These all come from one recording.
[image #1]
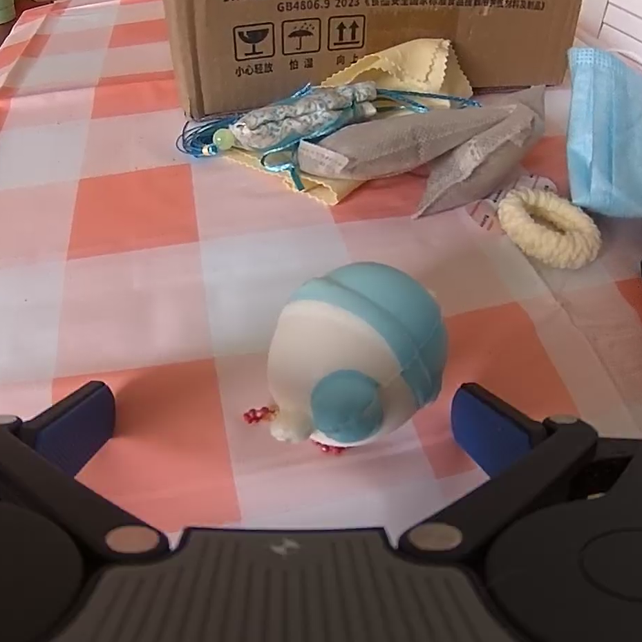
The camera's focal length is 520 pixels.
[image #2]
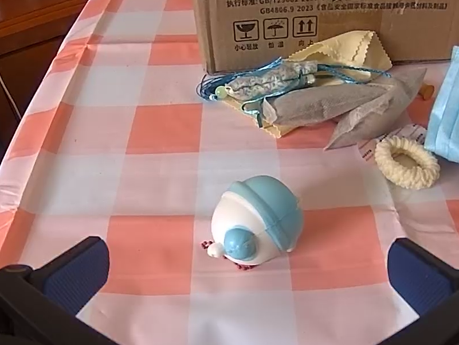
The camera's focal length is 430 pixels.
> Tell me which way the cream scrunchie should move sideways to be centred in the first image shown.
left
